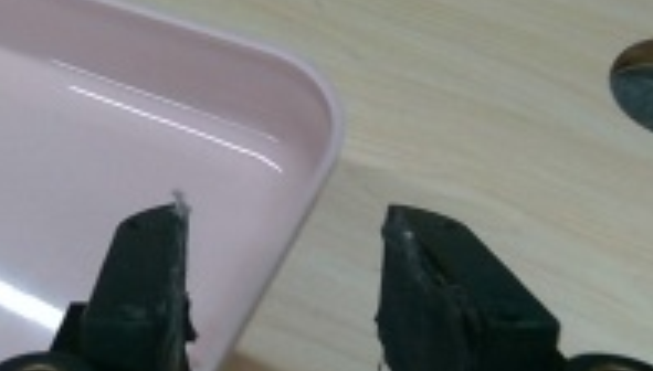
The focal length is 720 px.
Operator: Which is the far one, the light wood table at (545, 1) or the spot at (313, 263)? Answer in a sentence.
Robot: The light wood table at (545, 1) is the farther one.
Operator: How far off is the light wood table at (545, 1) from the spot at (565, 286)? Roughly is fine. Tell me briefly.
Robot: About 5 in.
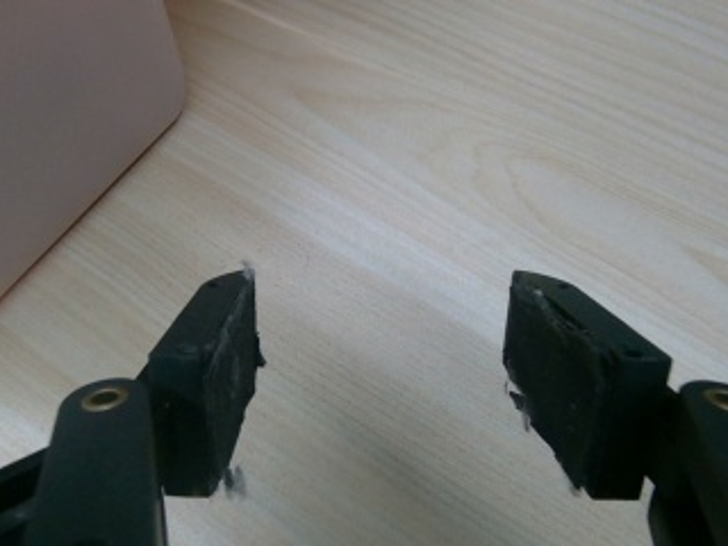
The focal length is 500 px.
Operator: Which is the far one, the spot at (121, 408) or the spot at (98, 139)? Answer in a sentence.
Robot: The spot at (98, 139) is the farther one.
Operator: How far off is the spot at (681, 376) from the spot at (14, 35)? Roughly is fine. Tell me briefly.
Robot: About 8 in.
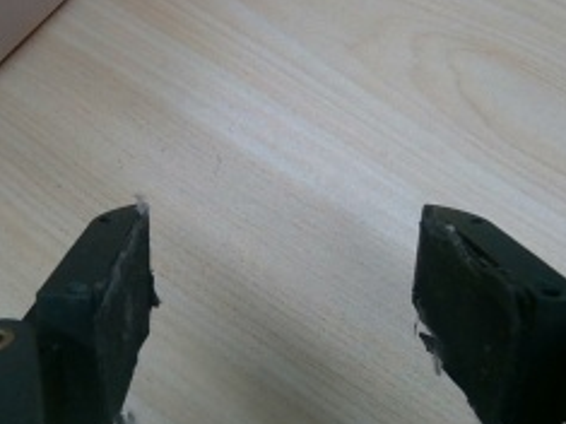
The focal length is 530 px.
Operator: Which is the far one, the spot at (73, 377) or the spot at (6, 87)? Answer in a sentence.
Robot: The spot at (6, 87) is the farther one.
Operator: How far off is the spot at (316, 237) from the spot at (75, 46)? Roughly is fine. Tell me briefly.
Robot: About 4 in.
